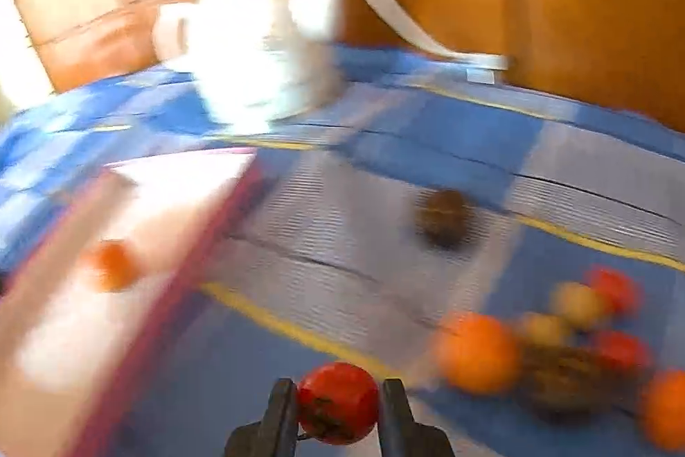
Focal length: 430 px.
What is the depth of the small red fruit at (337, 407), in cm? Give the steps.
Real span ≈ 2.3 cm
Endpoints: (337, 361), (337, 444)
Apparent span = 444 - 361 = 83 px
Depth = focal length * real span / apparent span = 430 * 2.3 / 83 = 11.9 cm
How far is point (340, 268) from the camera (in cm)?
26.8
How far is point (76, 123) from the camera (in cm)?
68.0
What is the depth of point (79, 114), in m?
0.701
